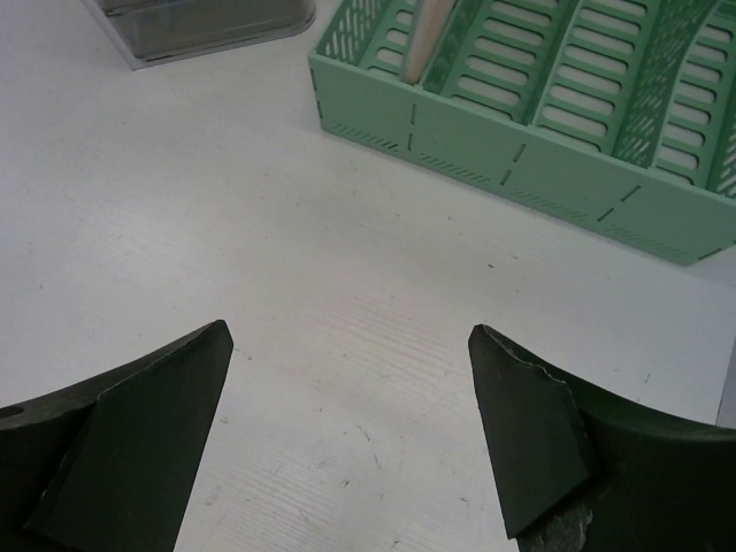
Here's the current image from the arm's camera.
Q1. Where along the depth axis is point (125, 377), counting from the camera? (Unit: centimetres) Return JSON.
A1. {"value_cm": 9.4}

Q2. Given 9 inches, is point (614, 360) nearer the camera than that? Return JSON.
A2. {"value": false}

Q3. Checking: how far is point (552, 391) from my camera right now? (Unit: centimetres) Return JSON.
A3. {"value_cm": 8.8}

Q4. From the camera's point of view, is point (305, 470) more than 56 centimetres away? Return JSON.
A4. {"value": false}

